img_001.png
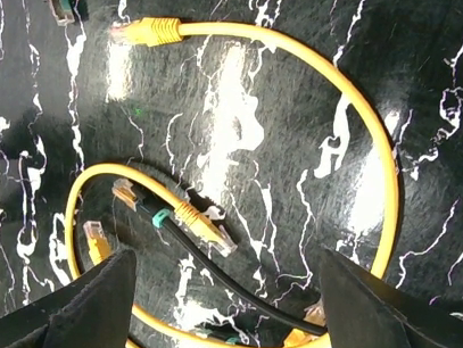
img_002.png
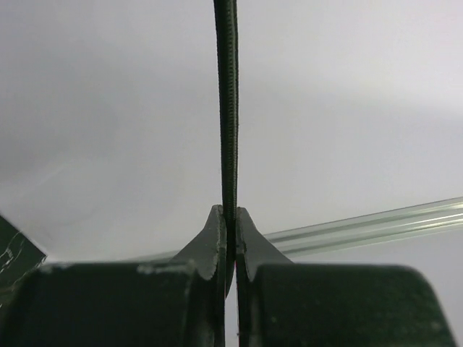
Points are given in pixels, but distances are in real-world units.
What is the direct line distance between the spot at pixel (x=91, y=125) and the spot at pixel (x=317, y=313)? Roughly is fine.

0.35 meters

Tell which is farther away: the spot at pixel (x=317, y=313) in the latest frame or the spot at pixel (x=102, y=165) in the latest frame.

The spot at pixel (x=102, y=165) in the latest frame

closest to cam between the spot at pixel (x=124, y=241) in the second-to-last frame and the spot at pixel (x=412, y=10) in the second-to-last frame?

The spot at pixel (x=412, y=10) in the second-to-last frame

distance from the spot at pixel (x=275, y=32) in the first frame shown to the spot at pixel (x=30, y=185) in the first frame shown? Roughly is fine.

0.24 meters

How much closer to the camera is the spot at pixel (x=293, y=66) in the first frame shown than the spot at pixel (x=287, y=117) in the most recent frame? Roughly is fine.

0.08 meters

